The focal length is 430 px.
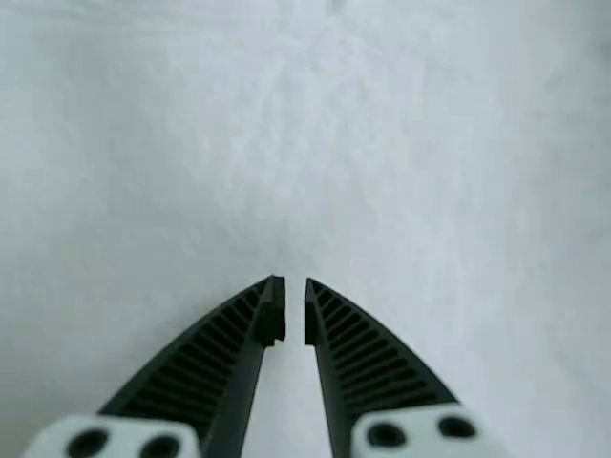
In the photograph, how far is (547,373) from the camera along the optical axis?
0.134 metres

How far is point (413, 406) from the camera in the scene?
82 mm

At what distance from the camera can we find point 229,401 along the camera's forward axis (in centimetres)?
8.8

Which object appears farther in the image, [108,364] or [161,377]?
[108,364]

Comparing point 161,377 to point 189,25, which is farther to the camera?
point 189,25

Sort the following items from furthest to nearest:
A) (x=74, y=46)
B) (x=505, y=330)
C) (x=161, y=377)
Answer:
(x=74, y=46), (x=505, y=330), (x=161, y=377)

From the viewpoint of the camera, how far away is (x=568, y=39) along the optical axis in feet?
0.465

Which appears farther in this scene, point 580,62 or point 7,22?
point 7,22

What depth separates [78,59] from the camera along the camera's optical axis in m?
0.157

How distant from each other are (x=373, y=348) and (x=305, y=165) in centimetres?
7.0

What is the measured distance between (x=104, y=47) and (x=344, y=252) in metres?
0.114

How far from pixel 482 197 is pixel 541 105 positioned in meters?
0.036

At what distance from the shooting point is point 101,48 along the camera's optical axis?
157 millimetres

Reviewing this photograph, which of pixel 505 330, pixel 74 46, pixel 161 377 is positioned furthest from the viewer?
pixel 74 46

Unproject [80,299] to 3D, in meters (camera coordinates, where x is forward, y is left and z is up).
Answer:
(0.150, 0.078, -0.025)

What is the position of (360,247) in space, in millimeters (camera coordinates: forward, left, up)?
(142, -18, -6)

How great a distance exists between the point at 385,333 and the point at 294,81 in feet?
0.301

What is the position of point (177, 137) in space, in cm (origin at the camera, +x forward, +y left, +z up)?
(15.2, 4.5, 3.2)

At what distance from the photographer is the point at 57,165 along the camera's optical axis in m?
0.155

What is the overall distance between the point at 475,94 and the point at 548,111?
23mm

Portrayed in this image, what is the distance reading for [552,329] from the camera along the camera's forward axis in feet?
0.443

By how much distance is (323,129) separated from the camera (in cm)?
14.7

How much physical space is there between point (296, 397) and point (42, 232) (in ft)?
0.347
